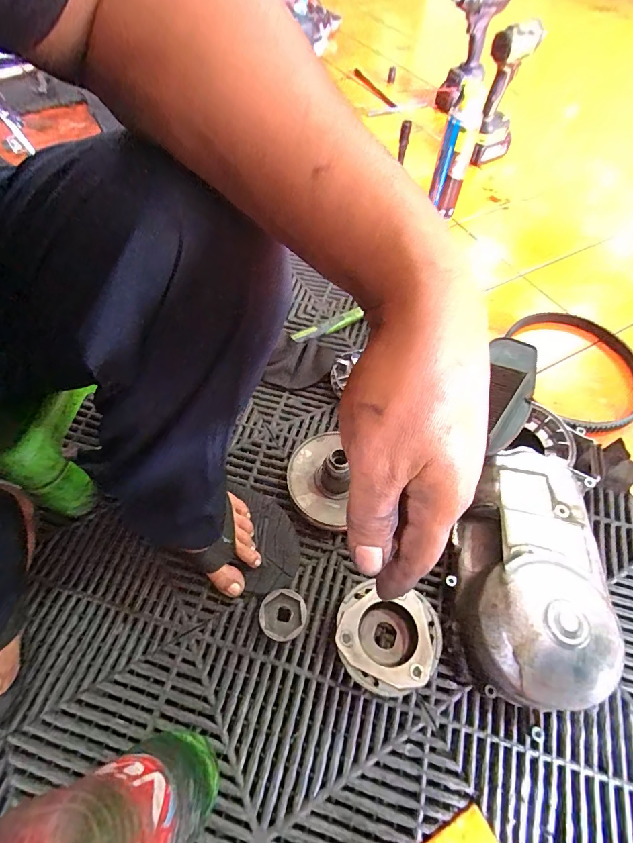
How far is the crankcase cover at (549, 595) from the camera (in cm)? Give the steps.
Edge pixels: (498, 452), (567, 711)
Actual size across the line of sight ≈ 31.3 cm
Size in pixels = √((567 - 498)² + (711 - 452)²) = 268 px
Focal length ≈ 400 px
Distance from the camera = focal length × actual size / size in pixels = 400 × 31.3 / 268 = 46.7 cm
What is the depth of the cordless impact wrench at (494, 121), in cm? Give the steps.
Edge pixels: (525, 21), (479, 166)
Actual size across the line of sight ≈ 35.8 cm
Size in pixels = √((525 - 479)² + (166 - 21)²) = 152 px
Distance from the camera = focal length × actual size / size in pixels = 400 × 35.8 / 152 = 94.2 cm
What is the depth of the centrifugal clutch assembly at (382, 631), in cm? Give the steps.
Edge pixels: (374, 580), (374, 693)
Actual size across the line of sight ≈ 12.9 cm
Size in pixels = 693 - 580 = 113 px
Distance from the camera = focal length × actual size / size in pixels = 400 × 12.9 / 113 = 45.7 cm
